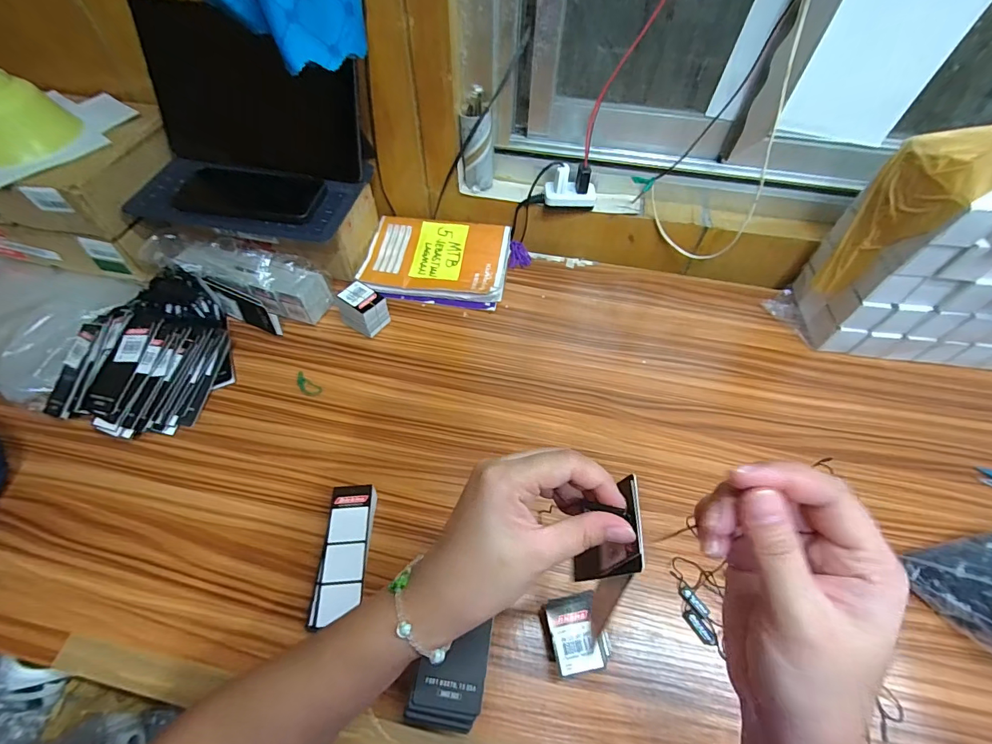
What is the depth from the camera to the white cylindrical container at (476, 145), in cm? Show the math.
Edges: (476, 84), (476, 192)
Real size across the line of sight ≈ 14.9 cm
Apparent size = 192 - 84 = 108 px
Focal length ≈ 420 px
Depth = focal length * real size / apparent size = 420 * 14.9 / 108 = 57.9 cm
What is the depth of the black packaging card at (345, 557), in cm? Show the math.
Edges: (357, 485), (327, 625)
Real size across the line of sight ≈ 13.3 cm
Apparent size = sqrt((357 - 327)^2 + (625 - 485)^2) = 143 px
Depth = focal length * real size / apparent size = 420 * 13.3 / 143 = 39.1 cm
